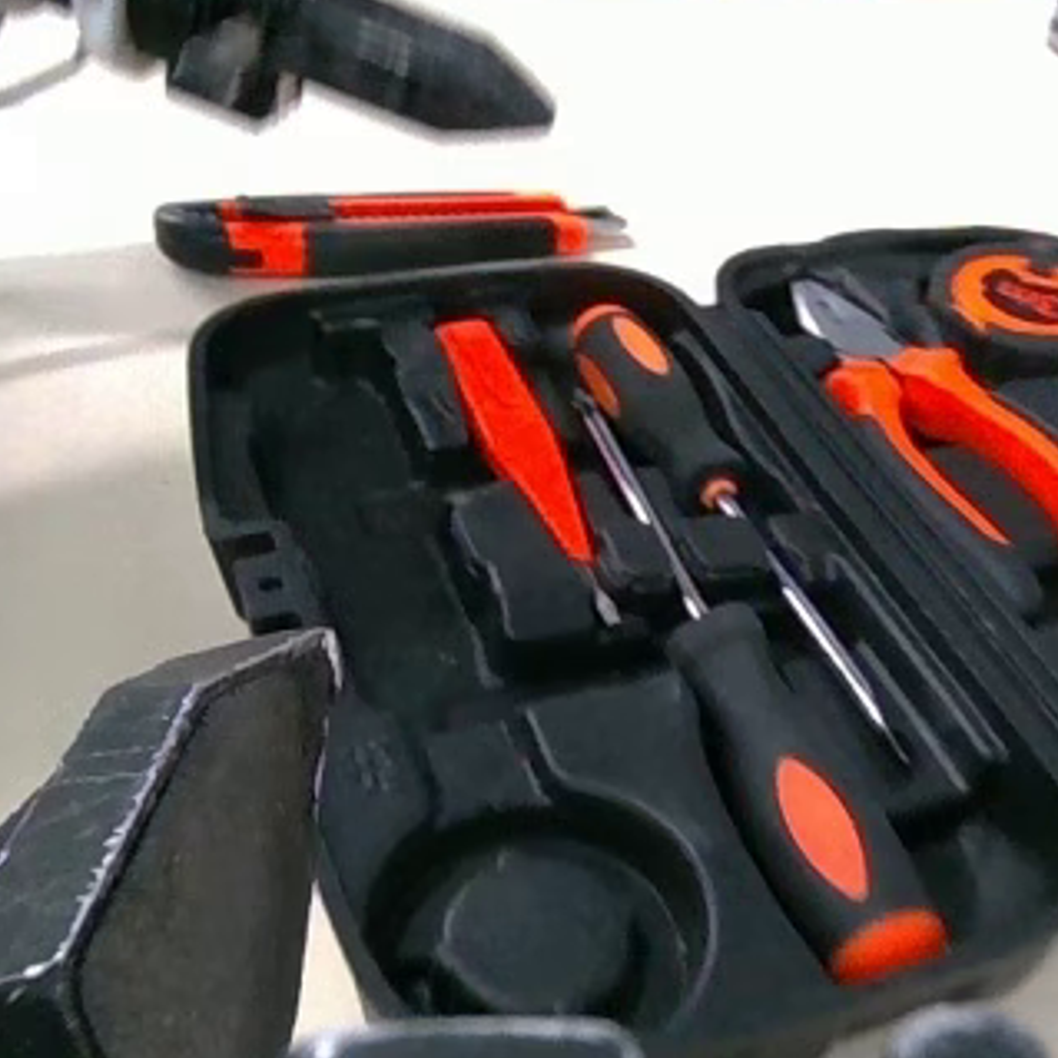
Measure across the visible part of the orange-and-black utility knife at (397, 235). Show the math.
Real size ≈ 15.3 cm
Endpoints: (157, 241), (622, 230)
Size in pixels = sqrt((622 - 157)^2 + (241 - 230)^2) = 465 px
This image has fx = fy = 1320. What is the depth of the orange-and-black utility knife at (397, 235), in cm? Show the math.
Depth = focal length * real size / size in pixels = 1320 * 15.3 / 465 = 43.4 cm
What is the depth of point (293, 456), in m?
0.320
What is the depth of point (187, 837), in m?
0.069
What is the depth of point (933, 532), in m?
0.302
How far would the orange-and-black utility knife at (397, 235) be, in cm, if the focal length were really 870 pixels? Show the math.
Depth = focal length * real size / size in pixels = 870 * 15.3 / 465 = 28.6 cm
